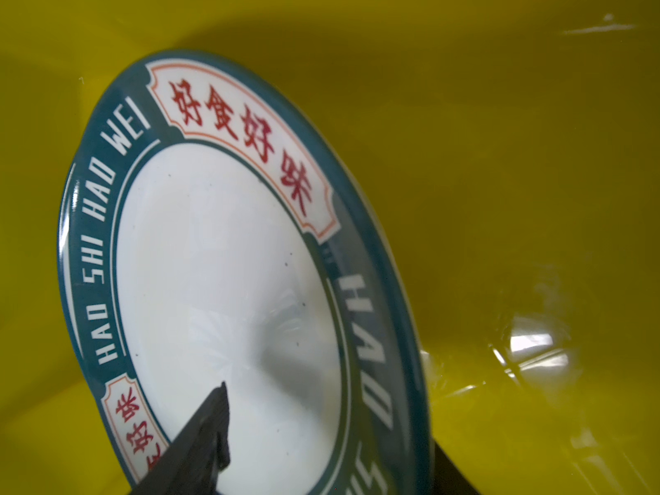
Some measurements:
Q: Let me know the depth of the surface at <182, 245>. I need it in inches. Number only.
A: 4.7
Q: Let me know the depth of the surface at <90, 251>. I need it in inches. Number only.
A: 5.7
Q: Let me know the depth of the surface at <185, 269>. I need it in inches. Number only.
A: 4.8
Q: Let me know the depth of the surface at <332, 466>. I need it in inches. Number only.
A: 3.6
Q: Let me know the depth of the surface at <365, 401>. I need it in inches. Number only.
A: 2.7
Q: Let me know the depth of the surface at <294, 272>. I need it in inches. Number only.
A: 3.6
